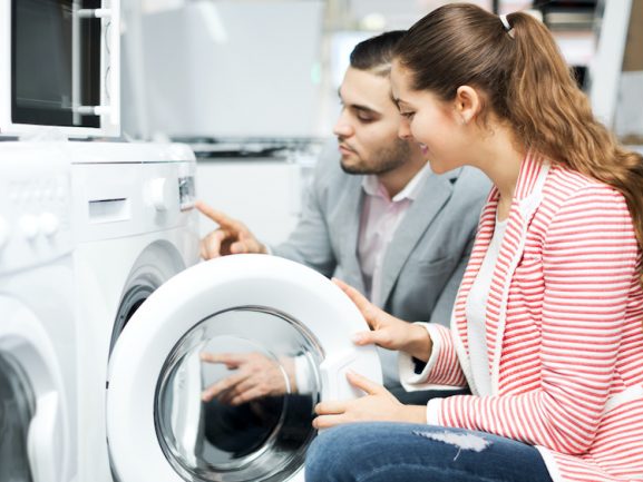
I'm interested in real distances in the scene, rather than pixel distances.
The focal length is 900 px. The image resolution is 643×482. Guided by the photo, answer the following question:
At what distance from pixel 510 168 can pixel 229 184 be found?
6.41 ft

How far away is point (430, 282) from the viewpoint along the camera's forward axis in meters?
1.89

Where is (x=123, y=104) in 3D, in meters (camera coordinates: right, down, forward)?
(-0.74, -0.51, 3.35)

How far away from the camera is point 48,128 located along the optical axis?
4.85ft

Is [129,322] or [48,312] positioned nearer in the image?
[48,312]

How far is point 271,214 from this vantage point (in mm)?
3245

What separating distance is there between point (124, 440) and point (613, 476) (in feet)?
2.26

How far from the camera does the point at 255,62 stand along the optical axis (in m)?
3.99

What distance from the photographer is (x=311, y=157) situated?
330 centimetres

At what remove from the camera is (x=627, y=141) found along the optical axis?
9.99 ft

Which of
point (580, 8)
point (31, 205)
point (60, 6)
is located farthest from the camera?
point (580, 8)

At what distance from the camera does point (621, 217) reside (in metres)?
1.20

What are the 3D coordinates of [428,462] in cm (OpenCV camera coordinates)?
(14, 29, 118)

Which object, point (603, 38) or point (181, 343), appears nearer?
point (181, 343)

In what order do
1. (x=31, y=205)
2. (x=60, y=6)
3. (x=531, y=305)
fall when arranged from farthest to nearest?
(x=60, y=6) > (x=531, y=305) > (x=31, y=205)

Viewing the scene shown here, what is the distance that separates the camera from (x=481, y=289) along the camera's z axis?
4.59 ft

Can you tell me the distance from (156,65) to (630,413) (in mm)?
3049

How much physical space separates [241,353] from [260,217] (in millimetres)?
1621

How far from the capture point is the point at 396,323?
1.55 meters

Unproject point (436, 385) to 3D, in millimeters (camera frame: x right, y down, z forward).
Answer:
(199, 251, 1568)

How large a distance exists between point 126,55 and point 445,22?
223 centimetres

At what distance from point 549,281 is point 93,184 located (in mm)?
655
